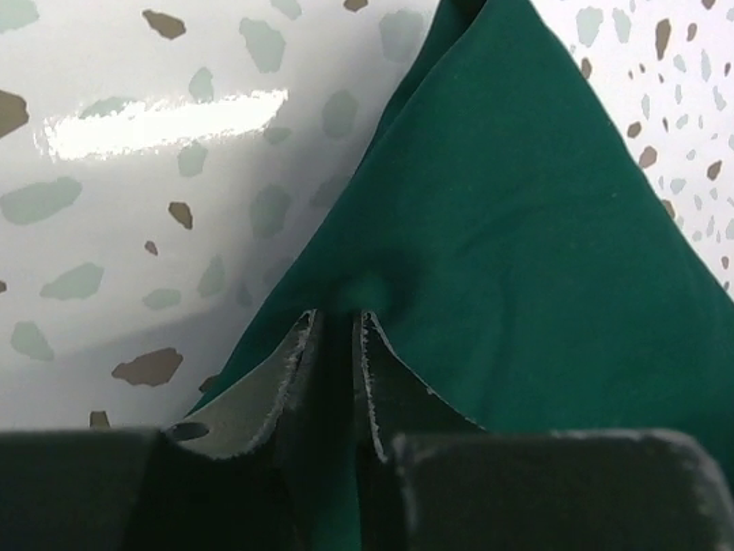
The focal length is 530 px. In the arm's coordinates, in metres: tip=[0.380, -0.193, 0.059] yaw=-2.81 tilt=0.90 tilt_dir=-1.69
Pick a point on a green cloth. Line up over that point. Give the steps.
Green cloth: at (517, 256)
Where the gripper would land: (322, 309)
Offset right in the image ≈ 0.076 m
Offset up in the image ≈ 0.013 m
Image right, in the arm's axes = (cos(yaw), sin(yaw)) = (cos(-2.81), sin(-2.81)) = (-0.946, -0.326)
Image up, in the arm's axes = (-sin(yaw), cos(yaw)) = (0.326, -0.946)
Move = offset right × image right + offset up × image up = 0.076 × (-0.946, -0.326) + 0.013 × (0.326, -0.946) = (-0.068, -0.037) m
New position = tip + move = (0.380, -0.193) + (-0.068, -0.037) = (0.312, -0.230) m
Length of the move = √((-0.068)² + (-0.037)²) = 0.077 m
Lined up already (within 0.02 m)? 0.077 ≥ 0.02, so no
